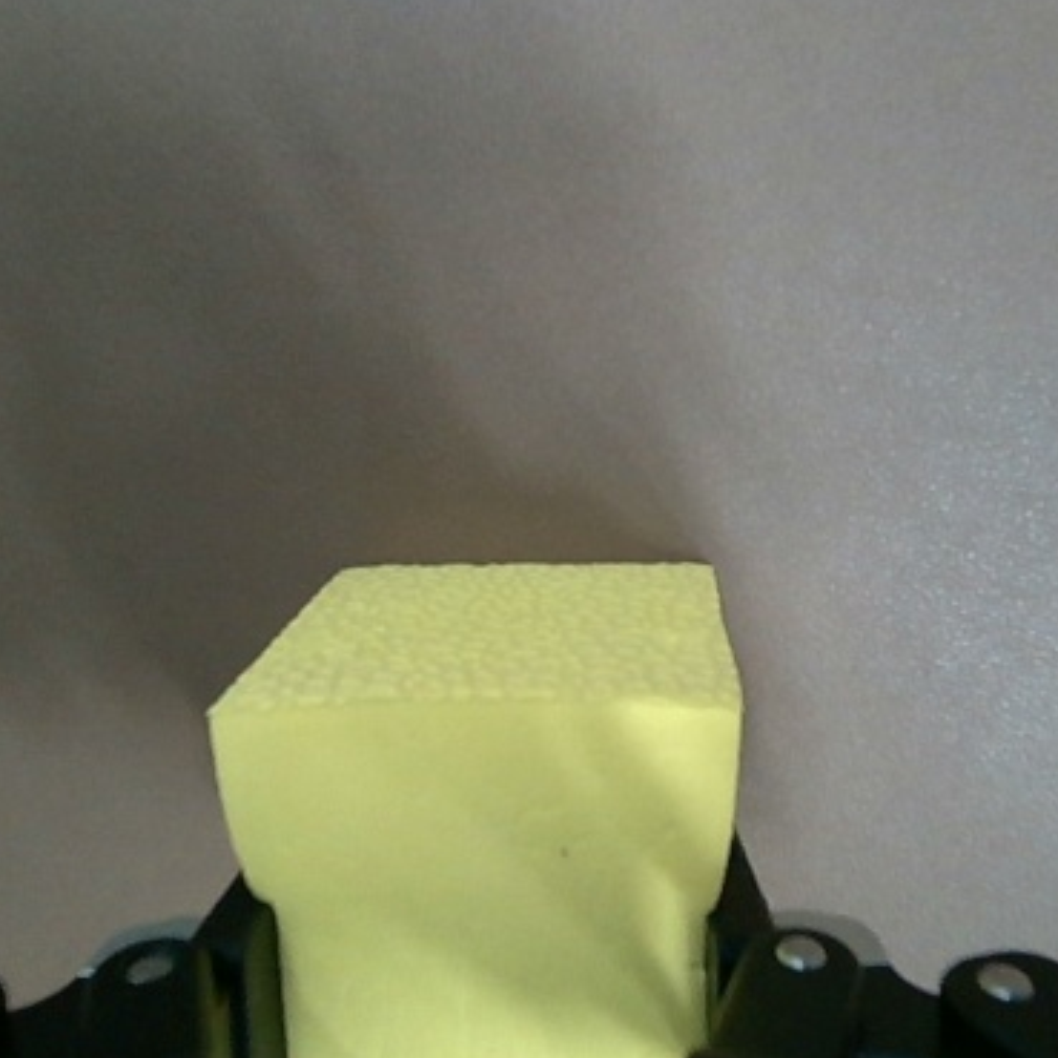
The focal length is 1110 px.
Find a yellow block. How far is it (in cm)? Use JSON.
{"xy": [480, 761], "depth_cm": 11.4}
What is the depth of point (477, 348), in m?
0.17
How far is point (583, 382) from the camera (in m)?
0.17
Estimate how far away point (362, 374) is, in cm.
17.5
